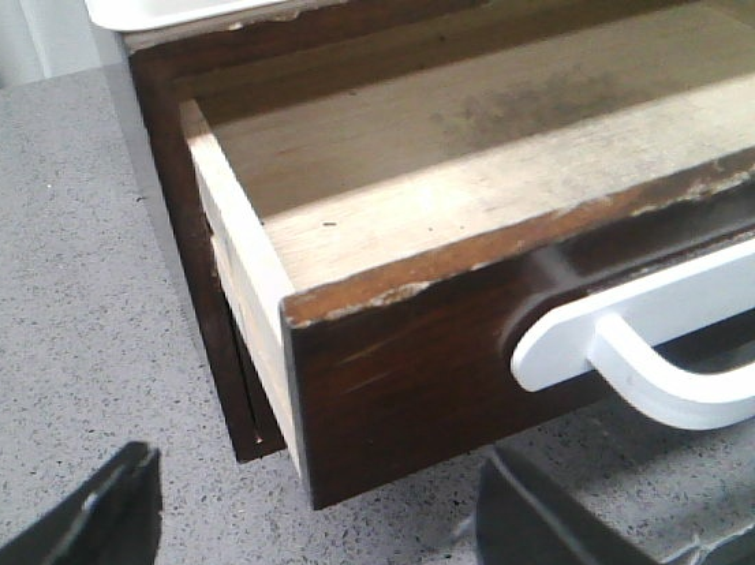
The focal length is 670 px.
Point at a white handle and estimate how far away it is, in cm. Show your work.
Position in the image: (608, 330)
Edge pixels: (625, 283), (675, 426)
Size in pixels = √((675 − 625)² + (426 − 283)²) = 151 px
Actual size ≈ 3.5 cm
Depth = focal length × actual size ÷ size in pixels = 670 × 3.5 ÷ 151 = 15.5 cm
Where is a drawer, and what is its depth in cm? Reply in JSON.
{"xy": [429, 183], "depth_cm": 28.8}
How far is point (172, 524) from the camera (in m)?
0.310
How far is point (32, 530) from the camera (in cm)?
8.4
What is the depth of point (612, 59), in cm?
34.8
